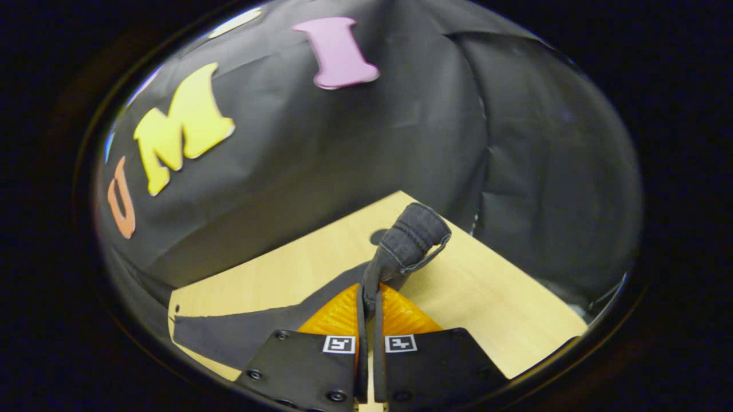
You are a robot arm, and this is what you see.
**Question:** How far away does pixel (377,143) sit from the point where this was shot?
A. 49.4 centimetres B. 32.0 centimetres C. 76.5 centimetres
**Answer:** A. 49.4 centimetres

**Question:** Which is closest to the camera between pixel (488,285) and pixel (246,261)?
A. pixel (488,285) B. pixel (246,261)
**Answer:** A. pixel (488,285)

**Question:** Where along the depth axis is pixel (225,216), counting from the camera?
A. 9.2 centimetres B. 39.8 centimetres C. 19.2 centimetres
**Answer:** B. 39.8 centimetres

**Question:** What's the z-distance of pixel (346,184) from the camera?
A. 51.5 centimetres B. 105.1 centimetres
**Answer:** A. 51.5 centimetres

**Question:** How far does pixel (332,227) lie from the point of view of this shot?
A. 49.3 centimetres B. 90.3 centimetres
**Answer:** A. 49.3 centimetres

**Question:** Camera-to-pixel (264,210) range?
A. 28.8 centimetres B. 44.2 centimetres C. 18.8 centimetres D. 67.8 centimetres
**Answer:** B. 44.2 centimetres

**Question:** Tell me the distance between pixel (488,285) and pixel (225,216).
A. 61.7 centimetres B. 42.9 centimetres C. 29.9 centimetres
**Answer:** A. 61.7 centimetres

